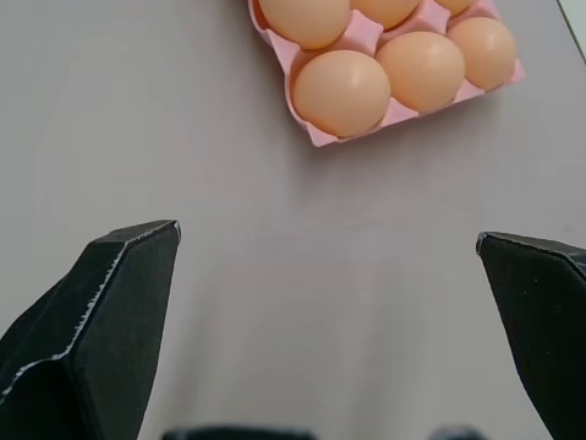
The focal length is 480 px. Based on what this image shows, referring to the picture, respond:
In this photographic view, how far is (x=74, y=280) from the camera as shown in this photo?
0.07 m

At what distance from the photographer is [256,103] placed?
231mm

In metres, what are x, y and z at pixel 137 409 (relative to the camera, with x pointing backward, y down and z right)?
(-0.078, 0.030, -0.025)

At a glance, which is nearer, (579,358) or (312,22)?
(579,358)

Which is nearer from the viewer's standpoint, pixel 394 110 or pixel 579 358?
pixel 579 358

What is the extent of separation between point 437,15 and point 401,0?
0.02 meters

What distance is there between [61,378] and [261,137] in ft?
0.58

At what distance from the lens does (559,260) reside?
0.07 m

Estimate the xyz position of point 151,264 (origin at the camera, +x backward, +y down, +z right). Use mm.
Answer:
(-86, 8, -25)

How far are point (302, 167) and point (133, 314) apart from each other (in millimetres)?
159

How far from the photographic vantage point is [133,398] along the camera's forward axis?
0.248 ft

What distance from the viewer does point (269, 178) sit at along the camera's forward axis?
0.721 feet

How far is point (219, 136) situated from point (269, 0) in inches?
2.48

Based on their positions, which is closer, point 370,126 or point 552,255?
point 552,255

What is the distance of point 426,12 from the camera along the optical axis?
238 millimetres

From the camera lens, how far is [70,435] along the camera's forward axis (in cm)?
6.3

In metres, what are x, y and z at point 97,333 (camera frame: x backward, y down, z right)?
(-0.063, 0.015, -0.025)

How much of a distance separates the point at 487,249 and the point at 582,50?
0.29 metres

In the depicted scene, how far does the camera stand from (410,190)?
0.24m

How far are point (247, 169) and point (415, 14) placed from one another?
117mm

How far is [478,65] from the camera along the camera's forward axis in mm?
235
